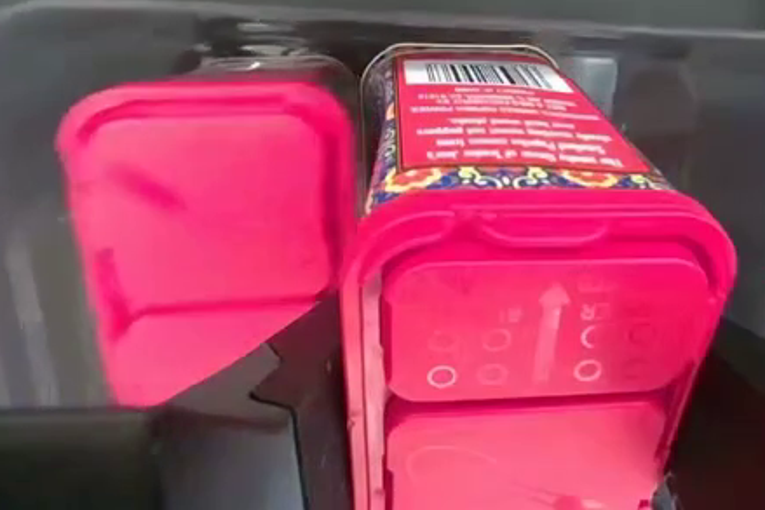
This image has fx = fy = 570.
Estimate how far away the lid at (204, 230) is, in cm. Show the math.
Physical span ≈ 5.1 cm
Edges: (81, 255), (353, 201)
Span in the image = sqrt((353 - 81)^2 + (255 - 201)^2) = 277 px
Distance = focal length * physical span / span in the image = 570 * 5.1 / 277 = 10.5 cm
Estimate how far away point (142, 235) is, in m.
0.102
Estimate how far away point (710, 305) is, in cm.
7.1
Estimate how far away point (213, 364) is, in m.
0.111
